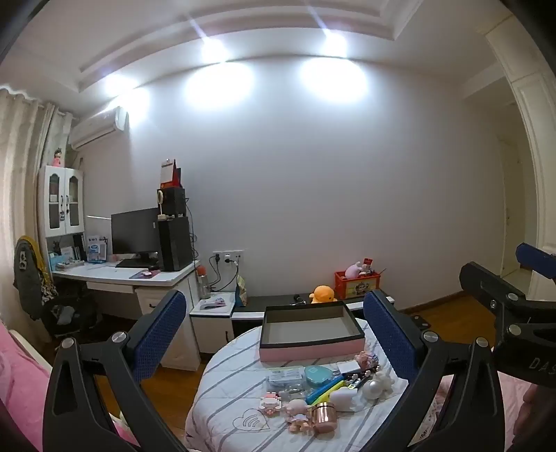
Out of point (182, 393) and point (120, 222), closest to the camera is point (182, 393).
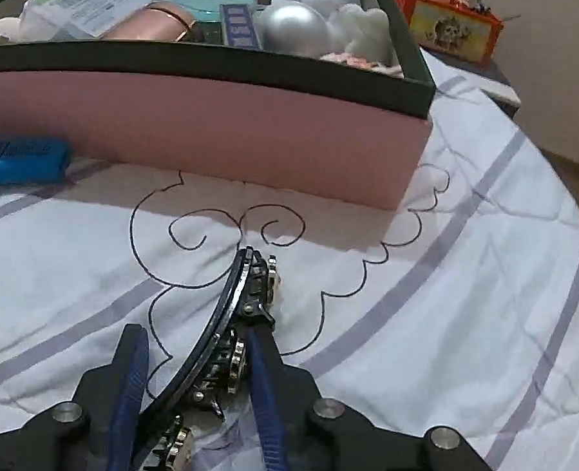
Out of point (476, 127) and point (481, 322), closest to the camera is point (481, 322).
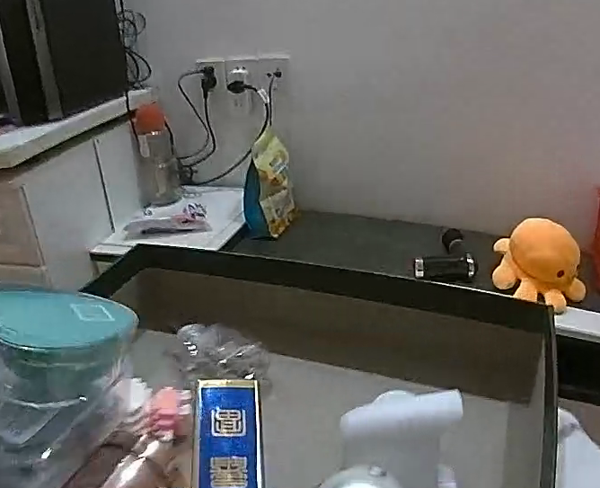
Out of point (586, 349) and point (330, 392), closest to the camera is point (330, 392).
